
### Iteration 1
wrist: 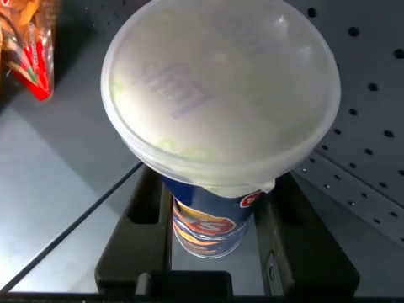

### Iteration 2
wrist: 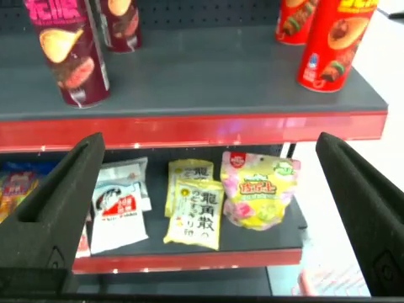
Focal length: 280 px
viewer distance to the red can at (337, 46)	352 millimetres
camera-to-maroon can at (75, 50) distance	309 millimetres
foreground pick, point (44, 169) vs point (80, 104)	Point (80, 104)
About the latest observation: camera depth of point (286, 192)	636 millimetres
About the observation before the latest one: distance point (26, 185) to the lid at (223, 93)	301 millimetres
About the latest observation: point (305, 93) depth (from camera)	396 millimetres
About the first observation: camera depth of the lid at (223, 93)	71 millimetres
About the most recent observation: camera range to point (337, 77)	382 millimetres
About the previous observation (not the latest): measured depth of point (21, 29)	286 millimetres
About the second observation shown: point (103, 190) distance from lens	708 millimetres
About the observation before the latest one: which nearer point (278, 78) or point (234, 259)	Point (278, 78)
